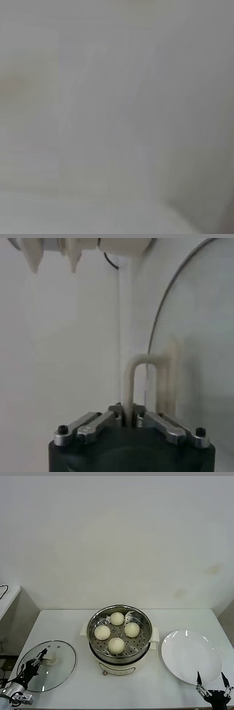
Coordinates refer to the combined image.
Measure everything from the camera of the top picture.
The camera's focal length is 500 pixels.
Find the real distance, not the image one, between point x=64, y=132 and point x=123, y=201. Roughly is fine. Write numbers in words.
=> fourteen centimetres
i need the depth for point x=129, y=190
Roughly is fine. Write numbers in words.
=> seventy-seven centimetres
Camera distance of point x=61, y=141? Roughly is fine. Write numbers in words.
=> seventy-three centimetres
